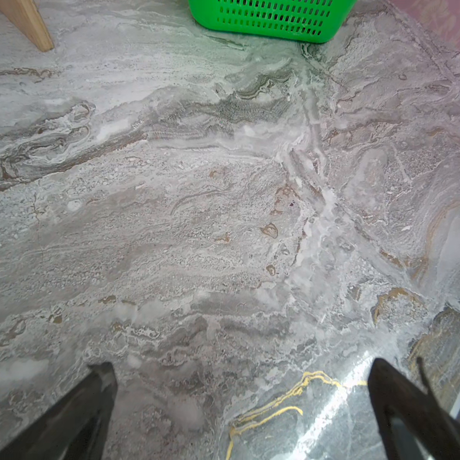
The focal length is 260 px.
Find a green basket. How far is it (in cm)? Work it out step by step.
Position in the image: (296, 20)
Endpoints: (197, 21), (343, 21)
Span in pixels = 343 - 197 = 146 px
True span ≈ 18.6 cm
Depth = focal length * true span / span in pixels = 260 * 18.6 / 146 = 33.1 cm
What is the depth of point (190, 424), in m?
0.17
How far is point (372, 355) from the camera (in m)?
0.20
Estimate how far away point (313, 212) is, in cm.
24.7
